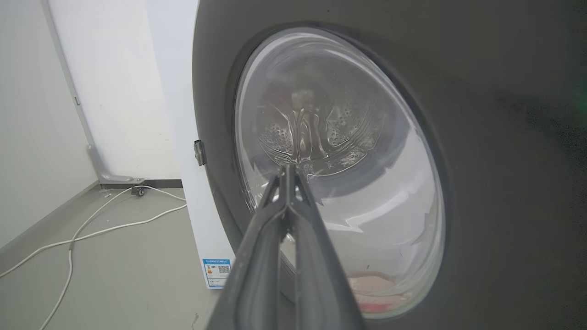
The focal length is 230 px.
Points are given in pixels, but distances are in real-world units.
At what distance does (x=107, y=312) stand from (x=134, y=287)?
0.086 metres

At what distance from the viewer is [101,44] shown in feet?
2.837

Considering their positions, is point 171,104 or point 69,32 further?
point 69,32

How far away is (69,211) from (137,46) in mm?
797

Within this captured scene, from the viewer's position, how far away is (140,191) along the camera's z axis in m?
1.121

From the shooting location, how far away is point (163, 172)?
1.142 meters

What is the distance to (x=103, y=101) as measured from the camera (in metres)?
0.969

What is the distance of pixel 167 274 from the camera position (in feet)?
2.343

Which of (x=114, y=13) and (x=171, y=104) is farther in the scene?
(x=114, y=13)

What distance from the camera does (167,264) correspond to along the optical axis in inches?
29.55

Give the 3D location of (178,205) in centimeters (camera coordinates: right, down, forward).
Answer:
(-52.9, 21.4, 105.0)

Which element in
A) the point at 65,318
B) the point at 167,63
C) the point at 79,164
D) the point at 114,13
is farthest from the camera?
the point at 79,164

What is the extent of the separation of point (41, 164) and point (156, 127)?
1.436 ft

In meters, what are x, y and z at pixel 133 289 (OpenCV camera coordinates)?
(-0.483, 0.396, 0.666)

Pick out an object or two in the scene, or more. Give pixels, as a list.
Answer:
- glass bowl (339, 173)

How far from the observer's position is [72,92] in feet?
3.061

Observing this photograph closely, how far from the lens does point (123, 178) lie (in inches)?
44.09

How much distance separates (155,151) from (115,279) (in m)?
0.585
